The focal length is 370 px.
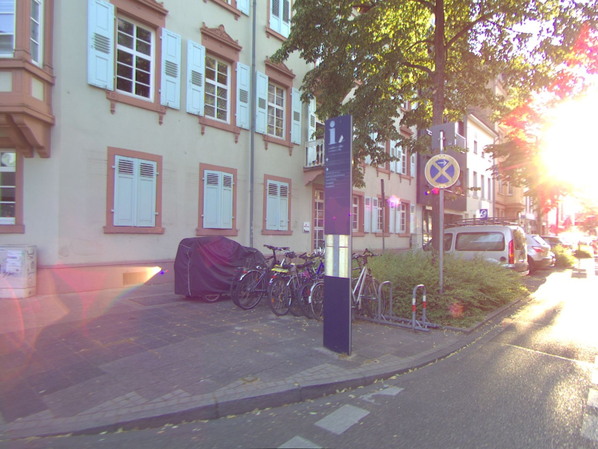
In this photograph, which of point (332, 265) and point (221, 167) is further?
point (221, 167)

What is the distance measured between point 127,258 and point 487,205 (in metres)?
32.7

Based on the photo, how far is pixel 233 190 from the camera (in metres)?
11.4

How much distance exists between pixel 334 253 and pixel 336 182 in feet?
2.73

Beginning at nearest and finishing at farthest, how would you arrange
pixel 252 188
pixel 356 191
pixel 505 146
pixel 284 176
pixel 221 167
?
pixel 221 167 → pixel 252 188 → pixel 284 176 → pixel 356 191 → pixel 505 146

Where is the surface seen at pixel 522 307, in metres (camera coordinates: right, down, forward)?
(4.66, 1.66, 7.72)

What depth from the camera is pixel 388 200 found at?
18.9 m

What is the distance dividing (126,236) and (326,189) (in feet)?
20.6

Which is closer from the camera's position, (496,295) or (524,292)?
(496,295)

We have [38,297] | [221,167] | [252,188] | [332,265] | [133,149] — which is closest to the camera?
[332,265]

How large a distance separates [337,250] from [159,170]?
666cm

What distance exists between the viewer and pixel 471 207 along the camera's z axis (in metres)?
29.4

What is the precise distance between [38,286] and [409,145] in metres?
10.3

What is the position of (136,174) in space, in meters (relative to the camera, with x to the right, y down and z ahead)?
(-4.00, -1.19, 8.99)

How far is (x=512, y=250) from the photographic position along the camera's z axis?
35.0ft

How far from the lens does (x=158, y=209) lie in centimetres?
951

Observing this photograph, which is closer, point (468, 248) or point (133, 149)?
point (133, 149)

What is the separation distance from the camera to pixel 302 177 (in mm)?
13814

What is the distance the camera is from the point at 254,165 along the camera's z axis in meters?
12.0

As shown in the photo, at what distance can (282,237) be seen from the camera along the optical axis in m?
13.0

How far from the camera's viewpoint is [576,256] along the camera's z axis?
22.9 metres

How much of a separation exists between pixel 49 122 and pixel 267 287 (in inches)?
229

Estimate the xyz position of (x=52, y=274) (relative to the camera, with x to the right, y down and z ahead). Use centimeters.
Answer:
(-519, 100, 767)
